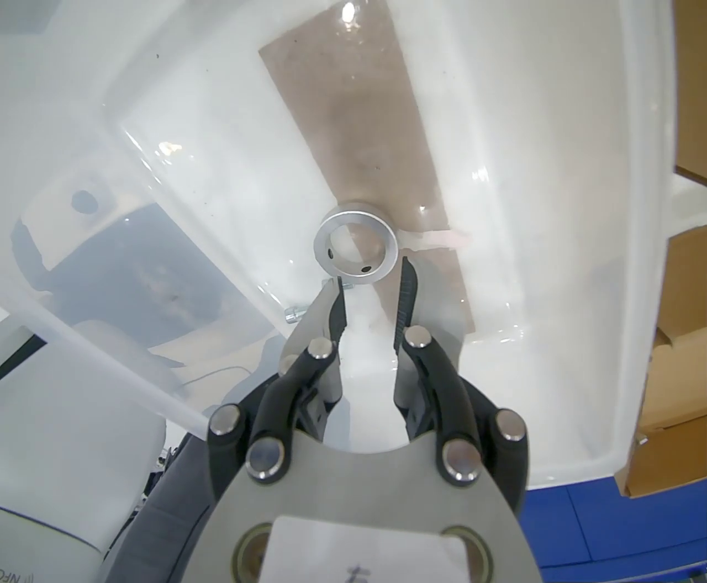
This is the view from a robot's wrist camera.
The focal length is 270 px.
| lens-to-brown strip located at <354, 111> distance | 12.9 centimeters |
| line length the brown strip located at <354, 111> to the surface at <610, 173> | 14.1 centimeters |
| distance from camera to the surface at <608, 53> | 10.9 centimeters |
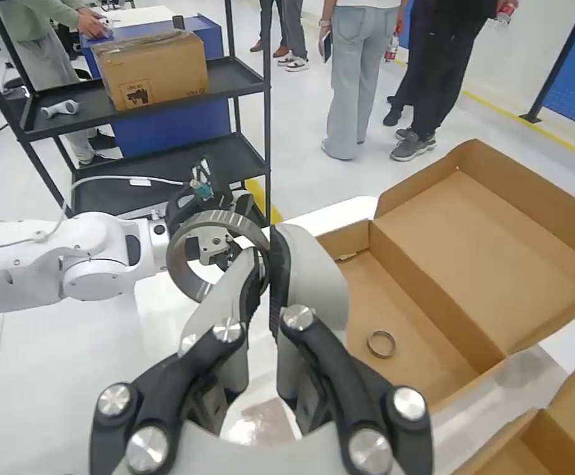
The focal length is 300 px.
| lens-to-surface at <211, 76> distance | 114.8 centimeters |
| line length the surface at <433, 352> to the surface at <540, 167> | 236.4 centimeters |
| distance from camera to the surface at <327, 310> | 10.0 centimeters |
